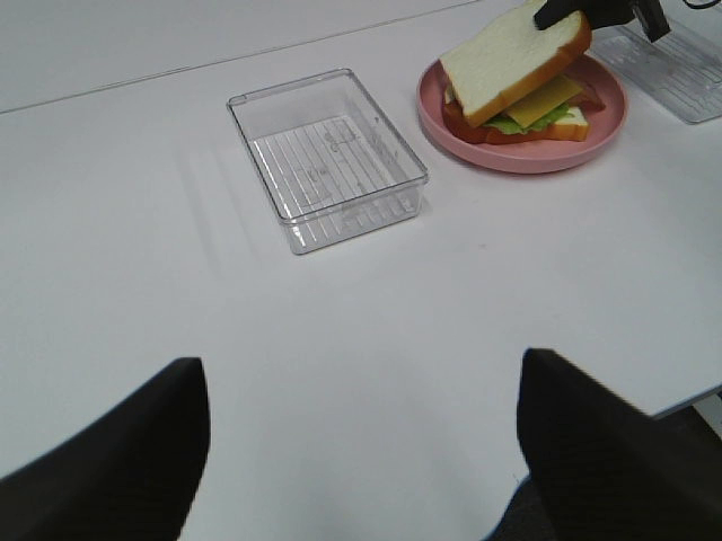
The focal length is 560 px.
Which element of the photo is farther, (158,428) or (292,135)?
(292,135)

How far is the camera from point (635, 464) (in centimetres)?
7.7

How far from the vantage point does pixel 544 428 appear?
0.352 feet

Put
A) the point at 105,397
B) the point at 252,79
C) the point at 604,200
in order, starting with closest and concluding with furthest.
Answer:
the point at 105,397 → the point at 604,200 → the point at 252,79

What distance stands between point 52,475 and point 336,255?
405 mm

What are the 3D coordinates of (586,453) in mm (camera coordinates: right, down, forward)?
(37, 34, 92)

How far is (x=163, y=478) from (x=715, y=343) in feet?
1.42

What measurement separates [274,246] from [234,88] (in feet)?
0.85

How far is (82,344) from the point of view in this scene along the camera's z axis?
0.43 m

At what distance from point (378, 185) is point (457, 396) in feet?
0.73

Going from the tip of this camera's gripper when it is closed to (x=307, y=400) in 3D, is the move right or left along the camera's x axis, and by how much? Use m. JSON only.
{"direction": "left", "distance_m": 0.036}

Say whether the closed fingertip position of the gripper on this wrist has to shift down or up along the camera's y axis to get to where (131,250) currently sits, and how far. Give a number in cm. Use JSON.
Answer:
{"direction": "up", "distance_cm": 2.7}

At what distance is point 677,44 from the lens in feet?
2.20

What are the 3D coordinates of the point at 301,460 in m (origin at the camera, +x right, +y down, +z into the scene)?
(-0.037, 0.139, 0.362)

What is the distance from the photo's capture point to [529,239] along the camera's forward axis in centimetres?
48.2

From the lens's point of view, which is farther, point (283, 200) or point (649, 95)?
point (649, 95)

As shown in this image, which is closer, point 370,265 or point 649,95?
point 370,265

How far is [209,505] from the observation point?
0.34m

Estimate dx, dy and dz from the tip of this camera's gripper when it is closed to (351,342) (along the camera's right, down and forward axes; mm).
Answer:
(-6, 41, 298)

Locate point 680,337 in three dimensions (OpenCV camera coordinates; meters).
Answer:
(0.237, 0.068, 0.414)

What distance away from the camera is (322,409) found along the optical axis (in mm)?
384

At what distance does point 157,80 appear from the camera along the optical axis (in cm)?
66.8

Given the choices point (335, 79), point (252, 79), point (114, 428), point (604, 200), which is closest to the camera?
point (114, 428)

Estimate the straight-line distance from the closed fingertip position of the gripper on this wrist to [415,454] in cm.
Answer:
26.5

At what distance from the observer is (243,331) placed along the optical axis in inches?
16.86

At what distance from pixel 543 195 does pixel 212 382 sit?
0.33 m

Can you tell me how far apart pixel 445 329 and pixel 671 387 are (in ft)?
0.52
